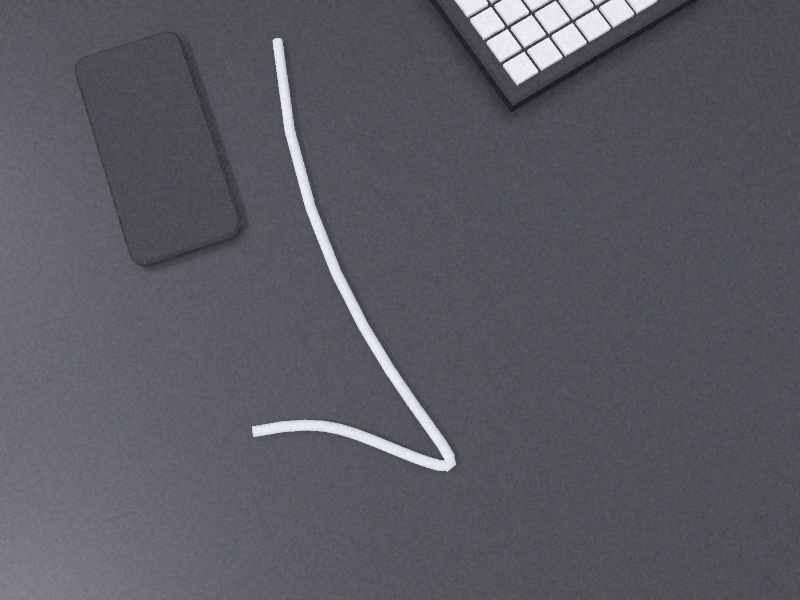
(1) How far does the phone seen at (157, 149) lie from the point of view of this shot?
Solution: 62.1 centimetres
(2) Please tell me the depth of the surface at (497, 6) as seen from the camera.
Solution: 63.8 centimetres
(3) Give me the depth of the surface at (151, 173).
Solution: 61.7 centimetres
